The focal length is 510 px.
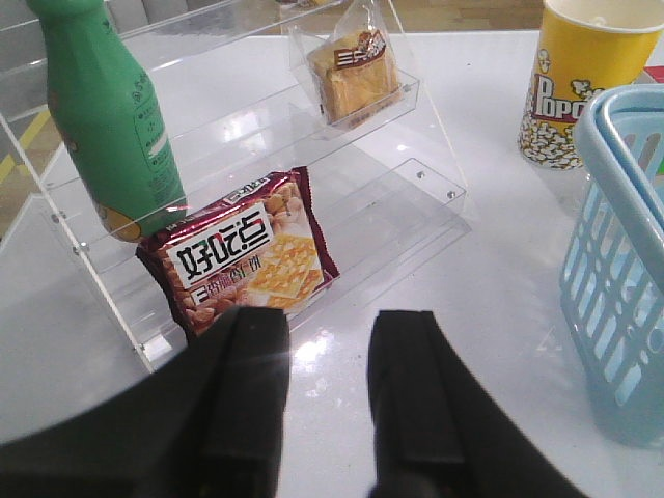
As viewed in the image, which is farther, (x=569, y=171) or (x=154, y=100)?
(x=569, y=171)

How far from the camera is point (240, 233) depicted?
38.5cm

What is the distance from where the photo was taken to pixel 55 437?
66 millimetres

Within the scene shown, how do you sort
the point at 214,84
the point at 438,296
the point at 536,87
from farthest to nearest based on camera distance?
the point at 214,84 > the point at 536,87 > the point at 438,296

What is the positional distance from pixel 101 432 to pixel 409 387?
0.047 metres

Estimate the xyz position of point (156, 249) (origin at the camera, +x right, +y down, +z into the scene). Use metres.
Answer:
(-0.123, 0.016, 0.355)

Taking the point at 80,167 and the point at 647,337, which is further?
the point at 80,167

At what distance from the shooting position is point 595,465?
1.215 ft

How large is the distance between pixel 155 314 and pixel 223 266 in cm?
12.6

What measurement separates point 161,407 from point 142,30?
0.348 meters

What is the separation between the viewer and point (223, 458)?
0.071 metres

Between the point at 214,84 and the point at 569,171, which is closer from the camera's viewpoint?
the point at 569,171

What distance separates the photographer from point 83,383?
0.423 meters

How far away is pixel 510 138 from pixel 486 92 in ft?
0.363

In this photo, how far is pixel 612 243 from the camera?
1.166 ft

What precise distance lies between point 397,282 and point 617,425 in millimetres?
207

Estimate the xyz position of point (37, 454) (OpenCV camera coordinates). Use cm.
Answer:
(-3.6, 2.8, 6.2)

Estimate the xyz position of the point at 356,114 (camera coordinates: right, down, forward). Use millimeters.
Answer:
(22, -103, 473)

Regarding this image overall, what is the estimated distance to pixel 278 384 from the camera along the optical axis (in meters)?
0.088

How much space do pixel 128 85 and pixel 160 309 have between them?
22.7cm

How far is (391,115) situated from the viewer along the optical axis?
509 millimetres

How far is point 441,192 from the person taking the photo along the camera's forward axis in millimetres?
577

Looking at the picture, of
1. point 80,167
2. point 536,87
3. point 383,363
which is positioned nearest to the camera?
point 383,363
